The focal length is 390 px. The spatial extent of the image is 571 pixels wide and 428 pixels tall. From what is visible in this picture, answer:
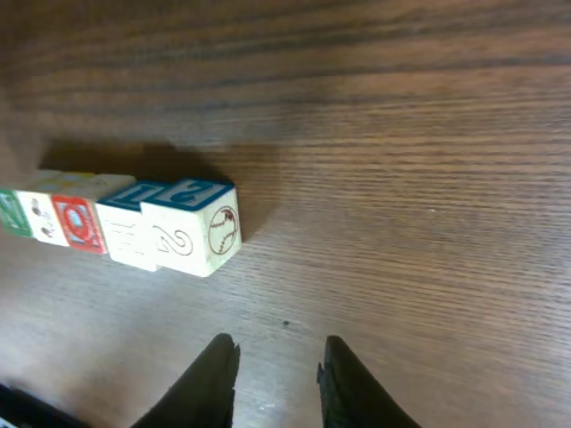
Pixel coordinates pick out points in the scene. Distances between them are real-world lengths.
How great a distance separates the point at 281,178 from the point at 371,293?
0.06m

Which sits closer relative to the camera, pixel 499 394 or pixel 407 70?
pixel 407 70

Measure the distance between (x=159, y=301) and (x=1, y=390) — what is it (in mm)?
414

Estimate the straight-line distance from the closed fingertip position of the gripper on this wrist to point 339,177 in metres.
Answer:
0.07

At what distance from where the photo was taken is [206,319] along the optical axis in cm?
22.2

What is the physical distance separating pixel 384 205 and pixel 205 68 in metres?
0.09

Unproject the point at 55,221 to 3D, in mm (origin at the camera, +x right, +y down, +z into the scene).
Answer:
(-118, 4, 194)

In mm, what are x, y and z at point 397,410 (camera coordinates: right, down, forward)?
(18, 31, 60)

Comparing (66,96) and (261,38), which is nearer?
(261,38)

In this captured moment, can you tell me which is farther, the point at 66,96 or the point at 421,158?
the point at 66,96

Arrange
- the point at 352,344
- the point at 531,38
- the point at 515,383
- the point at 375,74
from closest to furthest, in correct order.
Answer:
1. the point at 531,38
2. the point at 375,74
3. the point at 515,383
4. the point at 352,344

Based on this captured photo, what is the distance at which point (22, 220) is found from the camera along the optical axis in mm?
210

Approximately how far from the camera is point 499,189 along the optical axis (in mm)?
123

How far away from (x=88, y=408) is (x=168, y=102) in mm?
345

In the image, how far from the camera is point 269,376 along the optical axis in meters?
0.22

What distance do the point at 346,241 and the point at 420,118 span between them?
0.06 m

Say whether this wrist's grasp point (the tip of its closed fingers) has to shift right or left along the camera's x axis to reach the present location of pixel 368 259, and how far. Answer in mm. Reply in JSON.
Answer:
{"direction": "right", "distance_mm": 35}

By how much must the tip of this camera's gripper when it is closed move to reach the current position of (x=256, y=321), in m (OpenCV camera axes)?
(-0.013, 0.022, 0.107)

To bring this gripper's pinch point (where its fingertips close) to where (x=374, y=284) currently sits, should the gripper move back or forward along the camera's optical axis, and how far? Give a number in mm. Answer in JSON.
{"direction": "forward", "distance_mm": 64}

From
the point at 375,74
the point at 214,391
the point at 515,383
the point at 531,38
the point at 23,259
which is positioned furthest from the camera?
the point at 23,259

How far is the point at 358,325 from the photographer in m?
0.17

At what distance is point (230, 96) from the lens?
0.500 feet

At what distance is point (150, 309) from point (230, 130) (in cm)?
14.3

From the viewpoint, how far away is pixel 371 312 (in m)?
0.17

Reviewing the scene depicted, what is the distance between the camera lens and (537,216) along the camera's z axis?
0.12 meters

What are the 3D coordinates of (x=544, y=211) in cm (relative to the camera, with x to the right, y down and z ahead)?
(7.9, -0.1, 11.9)

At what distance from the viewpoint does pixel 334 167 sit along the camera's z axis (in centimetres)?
14.5
